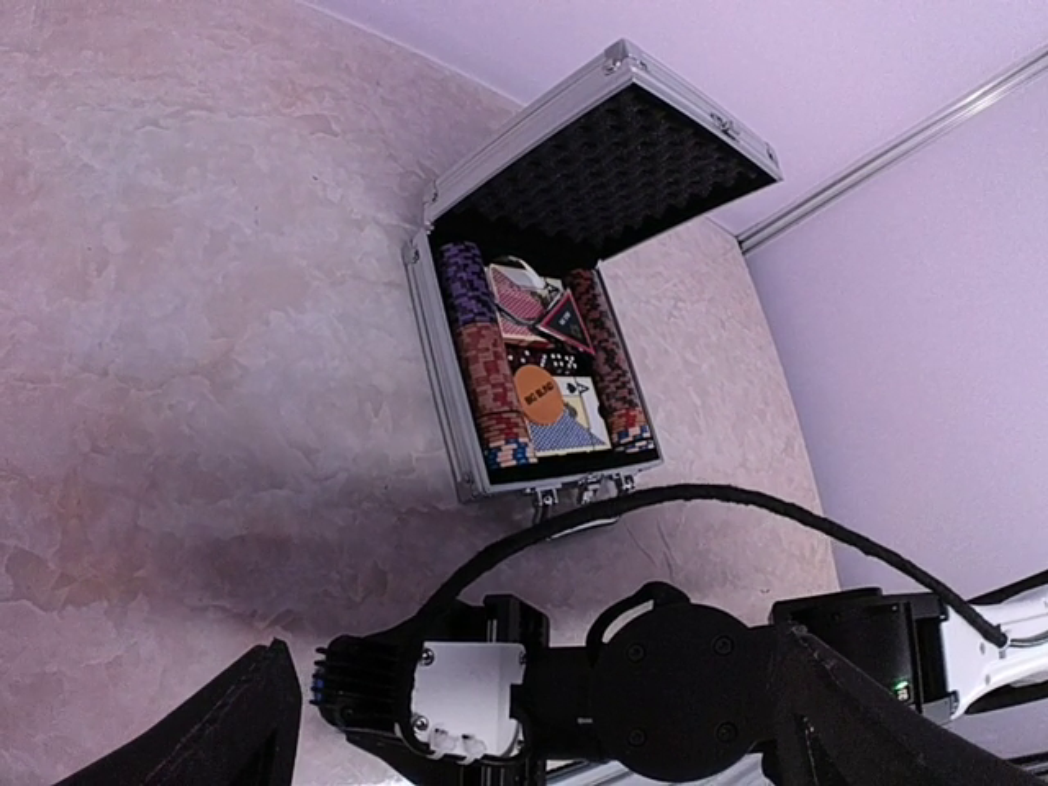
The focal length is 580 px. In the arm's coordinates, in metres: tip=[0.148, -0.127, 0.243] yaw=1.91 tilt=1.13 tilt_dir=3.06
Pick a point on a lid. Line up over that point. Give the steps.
Lid: at (624, 154)
Going straight down, the gripper lands at: (233, 668)
Gap right in the image ≈ 0.136 m
Gap up in the image ≈ 0.313 m
Image right, in the arm's axes = (cos(yaw), sin(yaw)) = (cos(1.91), sin(1.91)) = (-0.333, 0.943)
Image up, in the arm's axes = (-sin(yaw), cos(yaw)) = (-0.943, -0.333)
Move = gap right × image right + gap up × image up = 0.136 × (-0.333, 0.943) + 0.313 × (-0.943, -0.333) = (-0.340, 0.024) m
Target = tip + move = (0.148, -0.127) + (-0.340, 0.024) = (-0.192, -0.103) m
Distance to move = √((-0.340)² + 0.024²) = 0.341 m
Lined up to begin with (within 0.02 m)? 0.341 ≥ 0.02, so no
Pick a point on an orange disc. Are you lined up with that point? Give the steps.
Orange disc: at (541, 393)
Going straight down, the gripper lands at: (233, 668)
Gap right in the image ≈ 0.189 m
Gap up in the image ≈ 0.214 m
Image right, in the arm's axes = (cos(yaw), sin(yaw)) = (cos(1.91), sin(1.91)) = (-0.333, 0.943)
Image up, in the arm's axes = (-sin(yaw), cos(yaw)) = (-0.943, -0.333)
Move = gap right × image right + gap up × image up = 0.189 × (-0.333, 0.943) + 0.214 × (-0.943, -0.333) = (-0.265, 0.107) m
Target = tip + move = (0.148, -0.127) + (-0.265, 0.107) = (-0.117, -0.020) m
Distance to move = √((-0.265)² + 0.107²) = 0.286 m
Lined up (within 0.02 m)? 0.286 ≥ 0.02, so no
